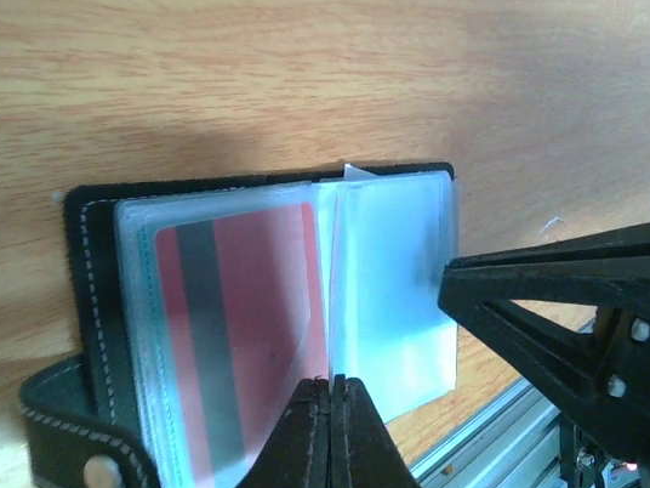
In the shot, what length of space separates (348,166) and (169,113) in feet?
0.219

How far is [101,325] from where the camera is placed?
118mm

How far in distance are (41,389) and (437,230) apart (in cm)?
14.5

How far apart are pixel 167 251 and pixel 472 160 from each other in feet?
0.518

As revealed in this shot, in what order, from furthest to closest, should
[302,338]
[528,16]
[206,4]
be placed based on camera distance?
1. [528,16]
2. [302,338]
3. [206,4]

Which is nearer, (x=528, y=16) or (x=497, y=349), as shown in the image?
(x=497, y=349)

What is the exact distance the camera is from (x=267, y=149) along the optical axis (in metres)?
0.151

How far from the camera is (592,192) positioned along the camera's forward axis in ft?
1.073

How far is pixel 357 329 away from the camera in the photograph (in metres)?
0.173

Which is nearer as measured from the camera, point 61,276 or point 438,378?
point 61,276

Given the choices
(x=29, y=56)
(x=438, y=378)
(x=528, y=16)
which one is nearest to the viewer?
(x=29, y=56)

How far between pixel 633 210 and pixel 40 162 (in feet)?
1.386

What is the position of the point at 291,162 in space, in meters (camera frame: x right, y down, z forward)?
(-0.011, -0.027, 0.158)

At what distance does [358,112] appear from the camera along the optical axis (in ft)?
0.575

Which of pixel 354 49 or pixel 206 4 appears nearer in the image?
pixel 206 4

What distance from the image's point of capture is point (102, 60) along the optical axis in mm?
117

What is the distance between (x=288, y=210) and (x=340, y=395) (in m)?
0.073

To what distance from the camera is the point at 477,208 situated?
233mm

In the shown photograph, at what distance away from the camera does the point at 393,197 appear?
0.581ft

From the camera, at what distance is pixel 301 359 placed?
0.511ft

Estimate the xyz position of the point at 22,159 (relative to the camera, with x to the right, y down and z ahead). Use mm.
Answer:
(-70, -19, 108)

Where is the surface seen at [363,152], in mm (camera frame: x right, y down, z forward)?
(14, -35, 179)

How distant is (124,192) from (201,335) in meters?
0.043
